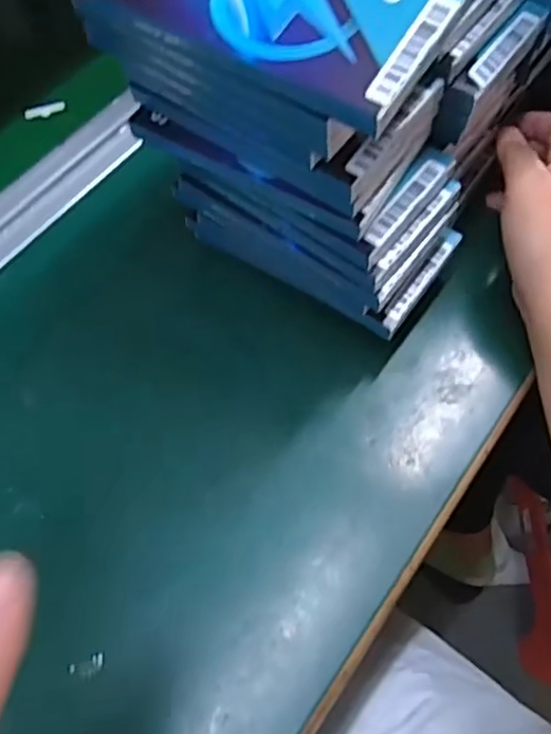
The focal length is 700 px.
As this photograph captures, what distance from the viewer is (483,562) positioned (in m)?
0.976

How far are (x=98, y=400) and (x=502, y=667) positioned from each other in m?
0.874

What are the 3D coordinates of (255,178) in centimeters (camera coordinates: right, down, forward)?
(-0.9, -9.2, 33.8)

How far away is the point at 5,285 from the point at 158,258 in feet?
0.300

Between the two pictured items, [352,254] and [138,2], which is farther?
[352,254]

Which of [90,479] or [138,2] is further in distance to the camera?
[90,479]

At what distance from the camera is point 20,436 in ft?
1.271

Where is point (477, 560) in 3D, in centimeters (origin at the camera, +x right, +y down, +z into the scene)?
(28.8, 27.3, 97.2)

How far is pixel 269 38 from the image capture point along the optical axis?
26.2 centimetres

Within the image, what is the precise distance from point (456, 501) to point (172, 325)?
0.193 metres

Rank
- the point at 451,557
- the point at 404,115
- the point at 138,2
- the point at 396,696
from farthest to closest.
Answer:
1. the point at 451,557
2. the point at 396,696
3. the point at 404,115
4. the point at 138,2

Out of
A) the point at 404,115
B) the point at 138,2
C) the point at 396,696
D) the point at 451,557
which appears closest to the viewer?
the point at 138,2

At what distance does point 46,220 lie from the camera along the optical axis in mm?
450

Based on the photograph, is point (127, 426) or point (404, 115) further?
point (127, 426)

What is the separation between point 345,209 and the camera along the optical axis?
314mm

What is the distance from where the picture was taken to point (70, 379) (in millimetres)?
408

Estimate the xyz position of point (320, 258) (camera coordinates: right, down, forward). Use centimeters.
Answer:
(2.4, -5.6, 35.4)

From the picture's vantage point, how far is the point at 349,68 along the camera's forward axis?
0.833 feet

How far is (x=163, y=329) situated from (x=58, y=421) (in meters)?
0.078

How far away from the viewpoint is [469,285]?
43.2 centimetres

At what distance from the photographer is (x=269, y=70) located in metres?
0.259

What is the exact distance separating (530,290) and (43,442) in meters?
0.274

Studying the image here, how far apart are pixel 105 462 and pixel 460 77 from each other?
0.882ft
